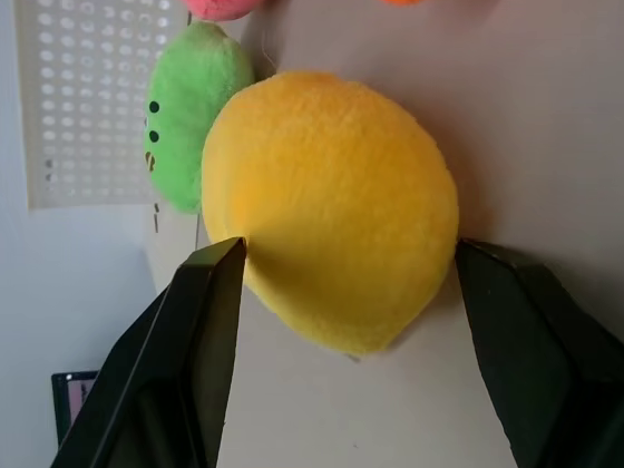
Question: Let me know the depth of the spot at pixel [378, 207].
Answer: 8.9 cm

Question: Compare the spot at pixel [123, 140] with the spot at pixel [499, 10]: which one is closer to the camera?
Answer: the spot at pixel [499, 10]

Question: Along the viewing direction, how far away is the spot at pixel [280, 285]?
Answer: 10.5 cm

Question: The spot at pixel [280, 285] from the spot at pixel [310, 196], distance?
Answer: 2.4 cm

